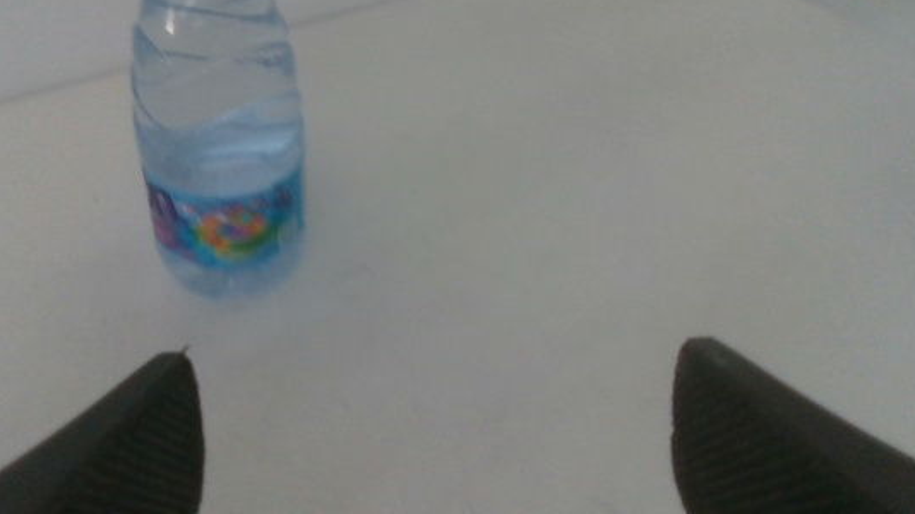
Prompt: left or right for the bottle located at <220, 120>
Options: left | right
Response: left

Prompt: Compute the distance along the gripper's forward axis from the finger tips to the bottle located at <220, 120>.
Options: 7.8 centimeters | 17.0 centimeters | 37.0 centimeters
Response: 17.0 centimeters

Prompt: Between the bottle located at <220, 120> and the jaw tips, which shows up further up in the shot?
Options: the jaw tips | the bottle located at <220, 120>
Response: the bottle located at <220, 120>

